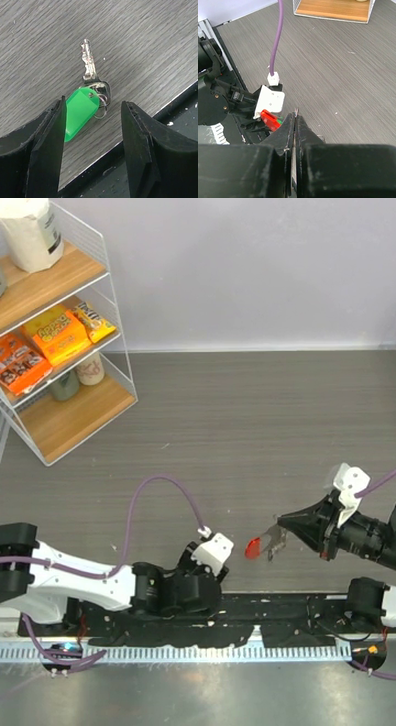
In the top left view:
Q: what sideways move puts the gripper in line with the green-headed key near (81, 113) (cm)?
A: 0.9 cm left, more or less.
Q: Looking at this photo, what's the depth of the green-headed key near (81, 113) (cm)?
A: Depth: 15.6 cm.
